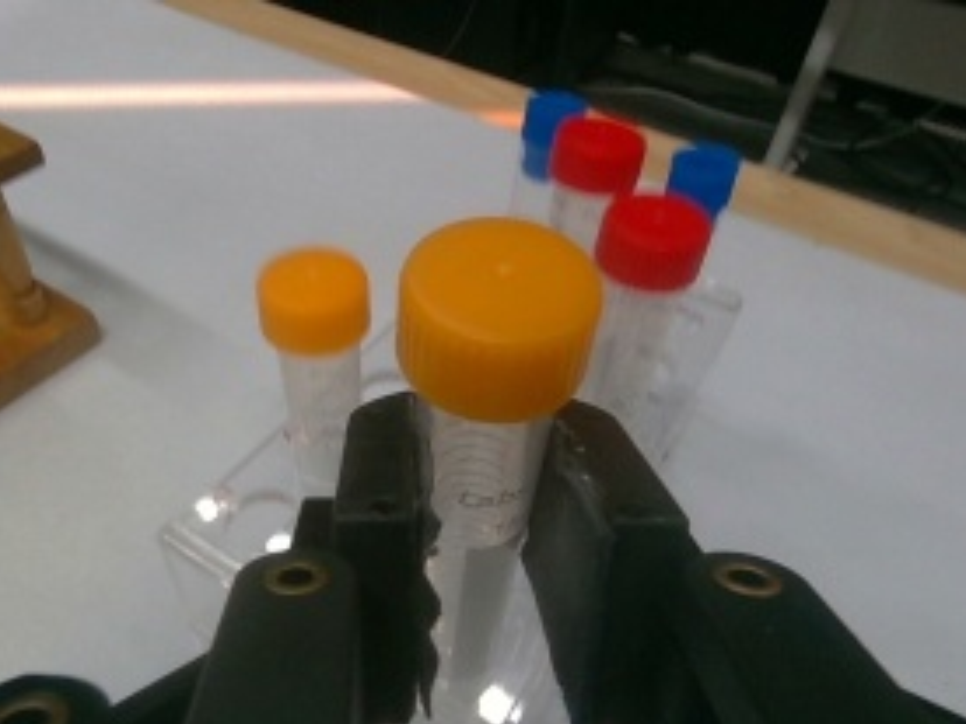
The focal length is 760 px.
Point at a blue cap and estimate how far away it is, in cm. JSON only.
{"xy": [705, 166], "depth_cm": 18.3}
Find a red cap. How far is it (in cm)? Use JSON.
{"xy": [656, 225], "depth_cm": 14.4}
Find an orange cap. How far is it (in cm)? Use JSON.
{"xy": [498, 295], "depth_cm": 6.6}
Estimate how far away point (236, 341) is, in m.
0.310
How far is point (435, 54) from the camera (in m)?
1.532
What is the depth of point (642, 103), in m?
1.882
